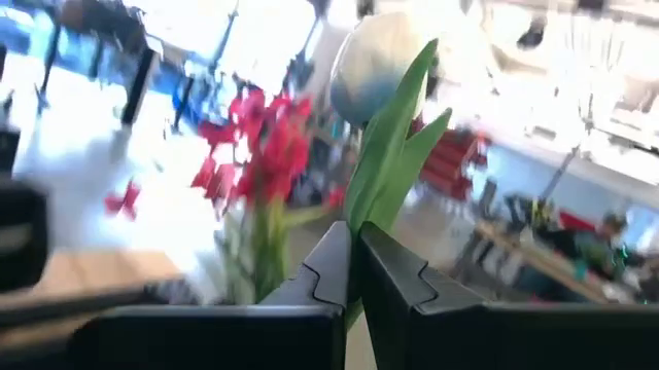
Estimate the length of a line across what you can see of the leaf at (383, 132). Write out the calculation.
True size ≈ 1.3 cm
Endpoints: (366, 126), (403, 139)
Size in the image = √((403 − 366)² + (139 − 126)²) = 39 px
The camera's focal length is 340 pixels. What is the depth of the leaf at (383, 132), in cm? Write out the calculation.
Distance from the camera = focal length × true size ÷ size in the image = 340 × 1.3 ÷ 39 = 11.3 cm
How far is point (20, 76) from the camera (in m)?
2.681
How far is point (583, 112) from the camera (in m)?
3.931
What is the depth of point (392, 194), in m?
0.113
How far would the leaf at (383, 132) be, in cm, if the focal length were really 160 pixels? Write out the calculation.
Distance from the camera = focal length × true size ÷ size in the image = 160 × 1.3 ÷ 39 = 5.3 cm
